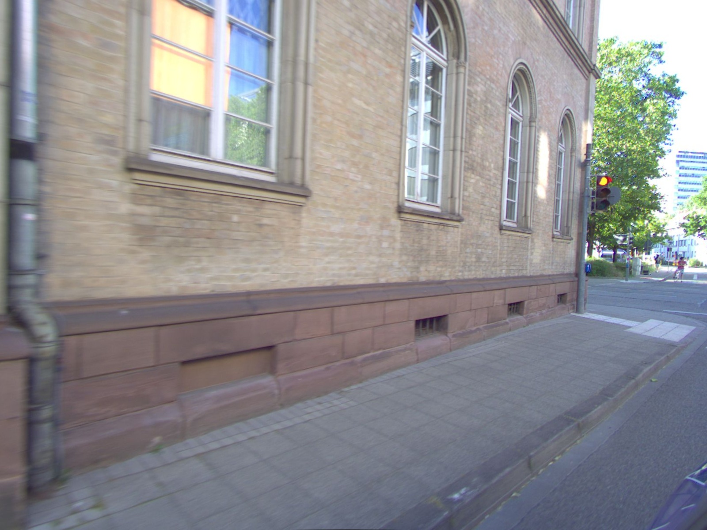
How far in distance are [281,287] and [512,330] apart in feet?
16.7

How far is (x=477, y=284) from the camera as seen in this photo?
6.50 meters

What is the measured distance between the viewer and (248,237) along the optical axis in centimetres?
345

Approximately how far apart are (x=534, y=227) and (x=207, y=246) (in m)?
6.92

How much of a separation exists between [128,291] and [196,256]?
510mm

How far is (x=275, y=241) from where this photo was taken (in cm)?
363

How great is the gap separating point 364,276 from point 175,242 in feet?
6.89

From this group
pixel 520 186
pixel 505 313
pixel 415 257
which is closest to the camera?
pixel 415 257

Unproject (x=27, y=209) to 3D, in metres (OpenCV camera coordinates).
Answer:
(-1.66, -0.27, 2.21)

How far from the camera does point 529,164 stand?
8.35 meters

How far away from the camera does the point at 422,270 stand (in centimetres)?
548

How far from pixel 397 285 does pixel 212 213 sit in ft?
8.10

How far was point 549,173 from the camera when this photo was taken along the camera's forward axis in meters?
9.11

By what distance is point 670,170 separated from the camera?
29258 mm

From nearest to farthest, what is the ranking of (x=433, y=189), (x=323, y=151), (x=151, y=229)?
(x=151, y=229) → (x=323, y=151) → (x=433, y=189)

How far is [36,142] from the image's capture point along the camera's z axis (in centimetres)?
232

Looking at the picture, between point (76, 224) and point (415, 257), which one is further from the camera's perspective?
point (415, 257)

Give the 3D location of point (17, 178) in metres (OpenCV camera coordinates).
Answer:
(-1.70, -0.42, 2.19)

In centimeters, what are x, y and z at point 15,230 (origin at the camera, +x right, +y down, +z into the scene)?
(-172, -17, 220)

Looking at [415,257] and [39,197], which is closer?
[39,197]

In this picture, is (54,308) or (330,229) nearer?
(54,308)

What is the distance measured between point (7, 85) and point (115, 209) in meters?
0.86

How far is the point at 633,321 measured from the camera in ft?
32.1
